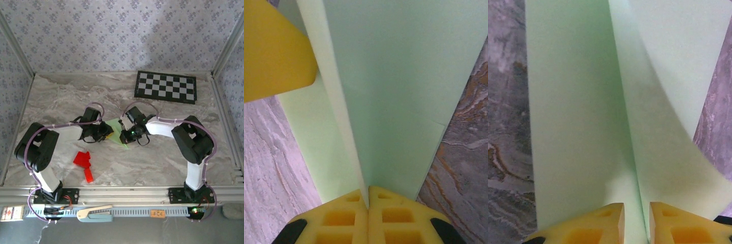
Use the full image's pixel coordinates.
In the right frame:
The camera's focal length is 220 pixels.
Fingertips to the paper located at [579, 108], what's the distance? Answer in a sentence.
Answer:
The paper located at [579, 108] sits 5.0 cm from the gripper's fingertips.
